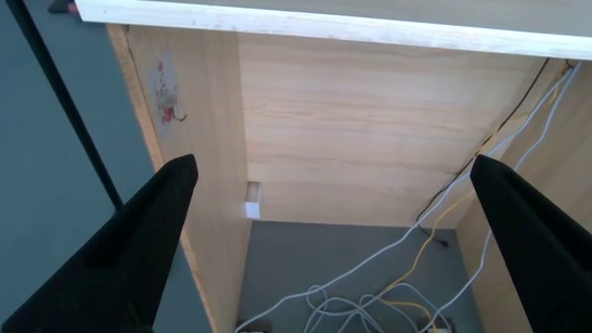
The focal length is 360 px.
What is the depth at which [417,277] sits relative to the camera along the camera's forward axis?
1180mm

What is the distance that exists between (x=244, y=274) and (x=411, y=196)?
0.598 m

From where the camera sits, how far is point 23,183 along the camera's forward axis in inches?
51.24

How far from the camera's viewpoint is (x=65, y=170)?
133.5 centimetres

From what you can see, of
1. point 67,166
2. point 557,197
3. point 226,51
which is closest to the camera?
point 226,51

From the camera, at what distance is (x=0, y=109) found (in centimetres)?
153.6

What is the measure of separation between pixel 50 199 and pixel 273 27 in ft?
4.321

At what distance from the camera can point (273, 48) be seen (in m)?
0.834

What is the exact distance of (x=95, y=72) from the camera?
5.373ft

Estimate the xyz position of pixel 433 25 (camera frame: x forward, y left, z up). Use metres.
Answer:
(0.241, -0.091, 0.093)

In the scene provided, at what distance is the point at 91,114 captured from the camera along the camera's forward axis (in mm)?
1484

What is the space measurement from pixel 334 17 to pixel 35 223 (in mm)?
1330

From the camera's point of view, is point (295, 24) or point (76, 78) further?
point (76, 78)

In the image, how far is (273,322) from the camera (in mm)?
1073

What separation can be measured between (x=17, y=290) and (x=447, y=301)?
128.8cm

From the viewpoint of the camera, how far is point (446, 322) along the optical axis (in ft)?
3.561

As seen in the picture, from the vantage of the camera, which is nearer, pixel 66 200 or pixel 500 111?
pixel 500 111

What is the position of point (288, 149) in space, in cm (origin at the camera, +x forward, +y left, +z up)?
(105.0, 1.8, 4.9)

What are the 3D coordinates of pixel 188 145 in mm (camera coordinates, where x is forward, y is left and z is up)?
(457, 132, 25)

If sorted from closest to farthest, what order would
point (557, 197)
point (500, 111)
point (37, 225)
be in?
1. point (557, 197)
2. point (500, 111)
3. point (37, 225)

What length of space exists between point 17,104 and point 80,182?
0.548 meters

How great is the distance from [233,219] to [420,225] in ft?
2.362

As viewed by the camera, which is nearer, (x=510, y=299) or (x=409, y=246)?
(x=510, y=299)
